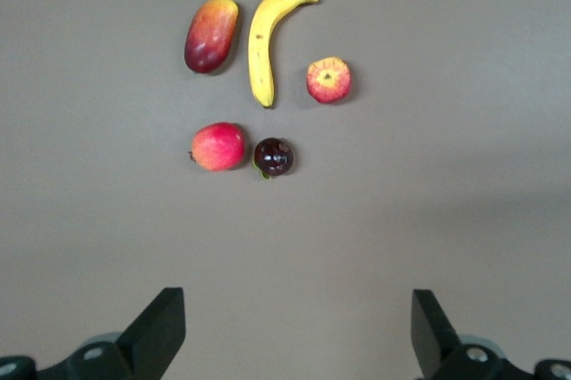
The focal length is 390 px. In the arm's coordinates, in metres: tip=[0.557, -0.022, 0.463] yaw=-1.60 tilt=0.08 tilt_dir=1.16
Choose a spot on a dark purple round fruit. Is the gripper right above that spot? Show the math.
Dark purple round fruit: at (273, 158)
Going straight down, the gripper lands at: (338, 184)
Gap right in the image ≈ -0.095 m
Gap up in the image ≈ 0.046 m
Image right, in the arm's axes = (cos(yaw), sin(yaw)) = (cos(-1.60), sin(-1.60)) = (-0.029, -1.000)
Image up, in the arm's axes = (-sin(yaw), cos(yaw)) = (1.000, -0.029)
Move = gap right × image right + gap up × image up = -0.095 × (-0.029, -1.000) + 0.046 × (1.000, -0.029) = (0.049, 0.094) m
Target = tip + move = (0.557, -0.022) + (0.049, 0.094) = (0.606, 0.072) m
Distance to move = √(0.049² + 0.094²) = 0.106 m
Lined up (within 0.02 m)? 0.106 ≥ 0.02, so no
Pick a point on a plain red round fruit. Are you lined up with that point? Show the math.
Plain red round fruit: at (217, 149)
Going straight down, the gripper lands at: (338, 184)
Gap right in the image ≈ -0.177 m
Gap up in the image ≈ 0.062 m
Image right, in the arm's axes = (cos(yaw), sin(yaw)) = (cos(-1.60), sin(-1.60)) = (-0.029, -1.000)
Image up, in the arm's axes = (-sin(yaw), cos(yaw)) = (1.000, -0.029)
Move = gap right × image right + gap up × image up = -0.177 × (-0.029, -1.000) + 0.062 × (1.000, -0.029) = (0.067, 0.175) m
Target = tip + move = (0.557, -0.022) + (0.067, 0.175) = (0.624, 0.153) m
Distance to move = √(0.067² + 0.175²) = 0.187 m
Lined up (within 0.02 m)? 0.187 ≥ 0.02, so no
